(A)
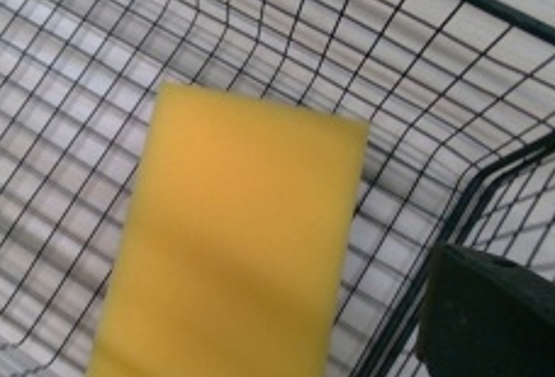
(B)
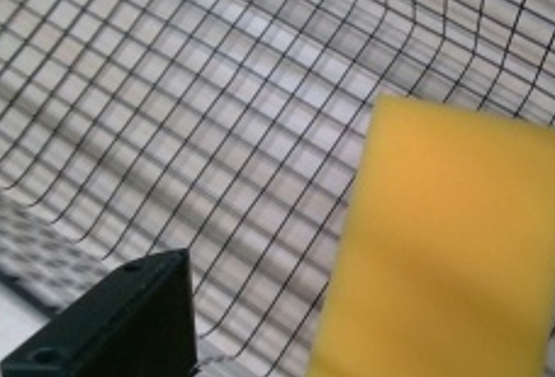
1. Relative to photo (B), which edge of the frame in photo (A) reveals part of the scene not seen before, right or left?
right
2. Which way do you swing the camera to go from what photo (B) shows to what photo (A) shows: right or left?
right
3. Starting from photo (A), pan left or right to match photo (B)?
left
